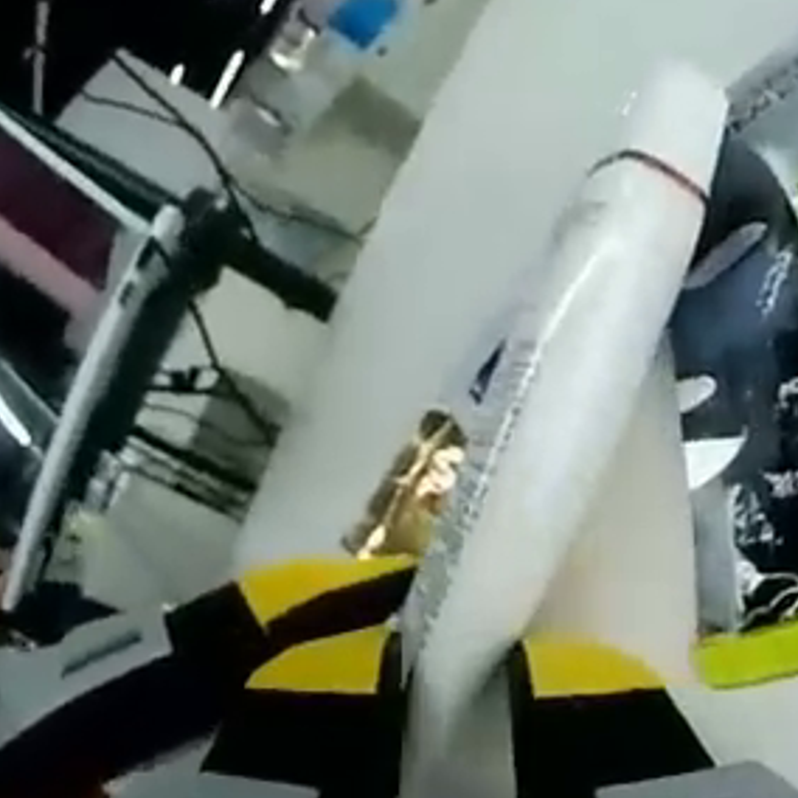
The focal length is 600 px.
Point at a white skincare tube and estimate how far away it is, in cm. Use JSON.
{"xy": [546, 425], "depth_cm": 11.0}
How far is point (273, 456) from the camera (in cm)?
36.1
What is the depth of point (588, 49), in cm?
27.7
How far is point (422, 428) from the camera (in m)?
0.20
